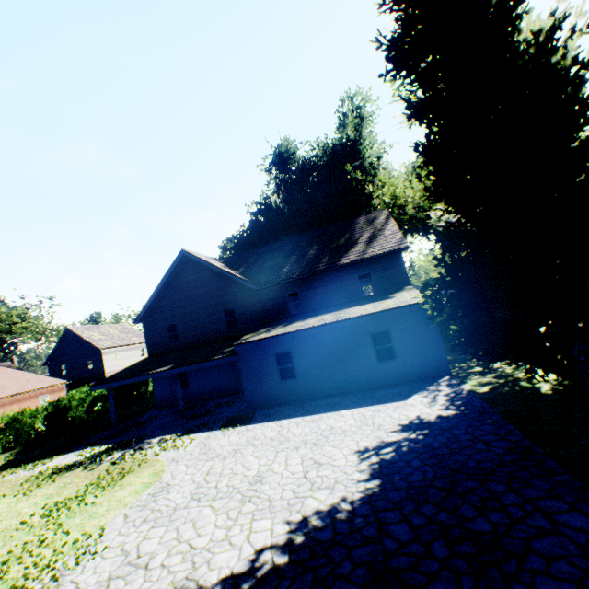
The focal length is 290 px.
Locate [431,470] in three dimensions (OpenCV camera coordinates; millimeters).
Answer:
(2924, 3771, 6301)

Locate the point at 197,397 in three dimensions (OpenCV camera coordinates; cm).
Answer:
(-726, 767, 2202)

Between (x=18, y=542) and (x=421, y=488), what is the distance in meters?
9.78

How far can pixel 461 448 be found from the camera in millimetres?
6887

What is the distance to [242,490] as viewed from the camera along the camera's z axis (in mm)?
7336

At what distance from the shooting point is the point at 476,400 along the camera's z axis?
9.51 meters

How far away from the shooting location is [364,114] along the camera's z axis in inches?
1265

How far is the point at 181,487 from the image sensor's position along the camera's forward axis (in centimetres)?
826

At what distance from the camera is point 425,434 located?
799 centimetres

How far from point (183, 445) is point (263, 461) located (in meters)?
4.95

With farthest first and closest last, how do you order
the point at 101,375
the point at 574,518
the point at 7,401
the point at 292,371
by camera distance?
the point at 101,375, the point at 7,401, the point at 292,371, the point at 574,518

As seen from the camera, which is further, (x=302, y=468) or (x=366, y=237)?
(x=366, y=237)

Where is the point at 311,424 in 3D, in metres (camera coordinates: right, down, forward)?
(0.63, 4.81, 10.87)

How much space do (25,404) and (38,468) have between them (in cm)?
2626

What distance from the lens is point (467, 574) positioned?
3.84m

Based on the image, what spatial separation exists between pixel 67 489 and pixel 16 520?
1.56 metres

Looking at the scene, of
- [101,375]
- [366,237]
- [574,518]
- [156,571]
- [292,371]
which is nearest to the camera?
[574,518]

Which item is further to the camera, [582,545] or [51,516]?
[51,516]

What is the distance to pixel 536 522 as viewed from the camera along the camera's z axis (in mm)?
4398

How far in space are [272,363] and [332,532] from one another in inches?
412

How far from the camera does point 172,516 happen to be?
270 inches

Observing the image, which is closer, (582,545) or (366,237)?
(582,545)

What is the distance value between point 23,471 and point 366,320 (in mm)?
17475
